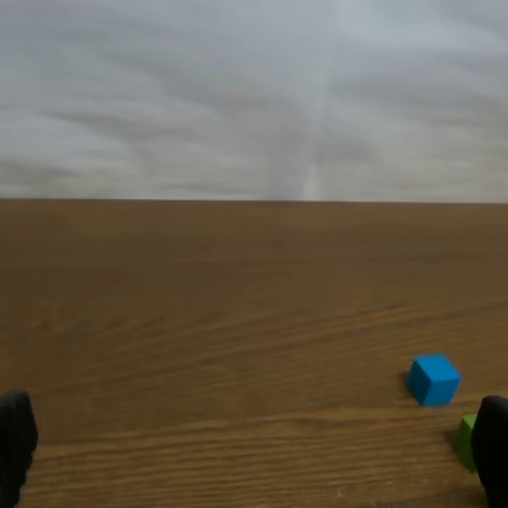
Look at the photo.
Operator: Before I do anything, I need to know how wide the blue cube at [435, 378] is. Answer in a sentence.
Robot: The real width of the blue cube at [435, 378] is roughly 3.6 centimetres.
